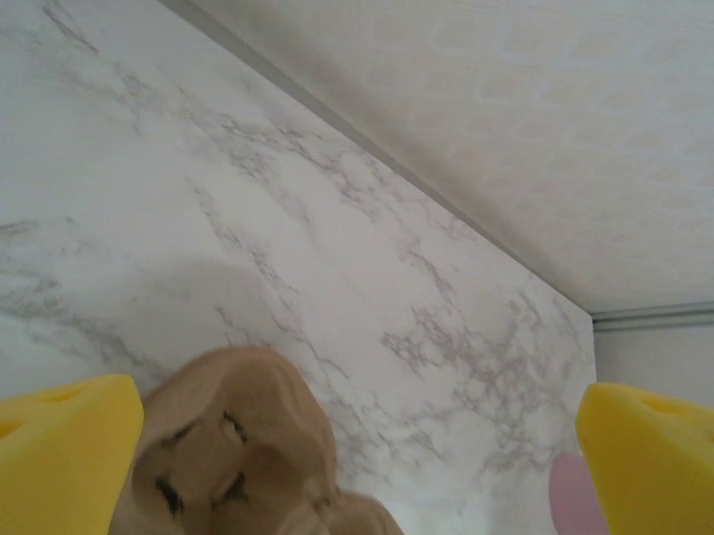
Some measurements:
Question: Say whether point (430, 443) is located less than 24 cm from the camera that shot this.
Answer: no

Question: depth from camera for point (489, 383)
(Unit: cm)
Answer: Close to 49.2 cm.

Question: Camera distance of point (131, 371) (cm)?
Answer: 23.3 cm from the camera.

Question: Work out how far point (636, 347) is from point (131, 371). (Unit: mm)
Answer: Looks like 846 mm.

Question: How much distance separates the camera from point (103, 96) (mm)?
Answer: Roughly 248 mm from the viewpoint.

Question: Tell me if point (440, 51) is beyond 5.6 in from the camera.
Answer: yes

